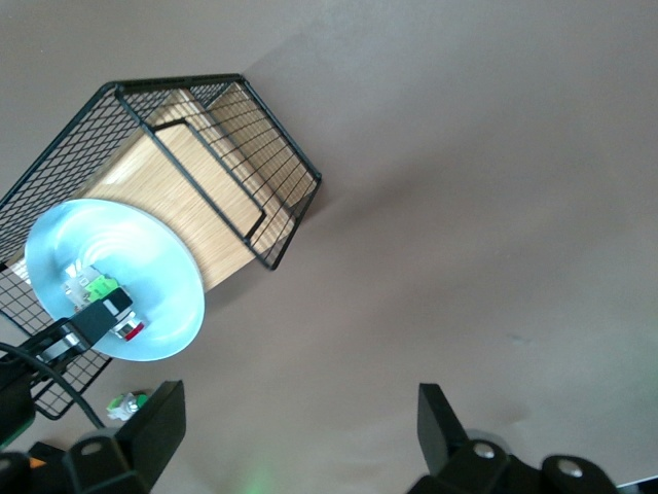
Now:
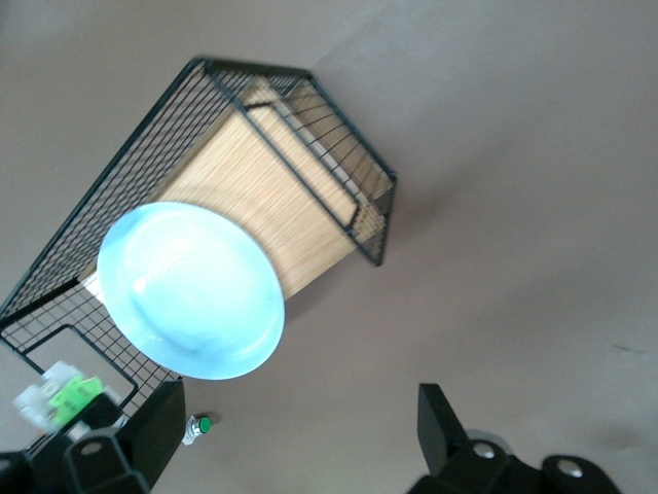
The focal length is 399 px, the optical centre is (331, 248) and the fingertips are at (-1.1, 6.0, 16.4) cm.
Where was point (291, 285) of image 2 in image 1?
[212, 278]
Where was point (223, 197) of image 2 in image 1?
[148, 195]
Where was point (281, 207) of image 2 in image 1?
[201, 209]
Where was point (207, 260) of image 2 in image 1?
[133, 252]
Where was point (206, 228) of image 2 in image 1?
[131, 224]
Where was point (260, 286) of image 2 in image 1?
[183, 278]
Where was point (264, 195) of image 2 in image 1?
[186, 196]
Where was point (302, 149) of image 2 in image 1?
[214, 163]
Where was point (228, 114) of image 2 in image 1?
[141, 132]
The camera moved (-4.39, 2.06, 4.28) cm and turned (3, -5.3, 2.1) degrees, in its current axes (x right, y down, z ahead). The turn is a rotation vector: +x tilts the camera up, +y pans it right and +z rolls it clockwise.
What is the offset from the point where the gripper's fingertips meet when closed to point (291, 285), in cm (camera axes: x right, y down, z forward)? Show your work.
Same point in image 1: (212, 278)
Lens distortion: small
Without the rotation = (212, 278) rotated by (-3, 5.3, -2.1) degrees = (252, 302)
Parallax in x = 252 − 291 = -39 px
Pixels from centre = 252 − 331 = -79 px
Depth = (focal length × move right − pixels from centre × move ahead) ÷ parallax = (399 × (-4.39) − (-79) × 4.28) ÷ (-39) = (-1751.61 − (-338.12)) ÷ (-39) = -1413.49 ÷ (-39) = 36.2 cm
Right of the camera = (x − centre x) × depth ÷ focal length = (291 − 331) × 36.2 ÷ 399 = -3.6 cm
Down from the camera = (y − centre y) × depth ÷ focal length = (285 − 248) × 36.2 ÷ 399 = 3.4 cm
From the fingertips = (right, down, depth) − fingertips = (-3.6, 3.4, 36.2) − (-1.1, 6.0, 16.4) = (-2.5, -2.6, 19.8) cm
Between the fingers? no
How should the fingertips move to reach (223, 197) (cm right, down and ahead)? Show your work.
Same point in image 1: (148, 195)
Lens distortion: small
Without the rotation = (148, 195) rotated by (-3, 5.3, -2.1) degrees = (190, 223)
Parallax in x = 190 − 223 = -33 px
Pixels from centre = 190 − 331 = -141 px
Depth = (focal length × move right − pixels from centre × move ahead) ÷ parallax = (399 × (-4.39) − (-141) × 4.28) ÷ (-33) = (-1751.61 − (-603.48)) ÷ (-33) = -1148.13 ÷ (-33) = 34.8 cm
Right of the camera = (x − centre x) × depth ÷ focal length = (223 − 331) × 34.8 ÷ 399 = -9.4 cm
Down from the camera = (y − centre y) × depth ÷ focal length = (197 − 248) × 34.8 ÷ 399 = -4.4 cm
From the fingertips = (right, down, depth) − fingertips = (-9.4, -4.4, 34.8) − (-1.1, 6.0, 16.4) = (-8.3, -10.4, 18.4) cm
Between the fingers? no
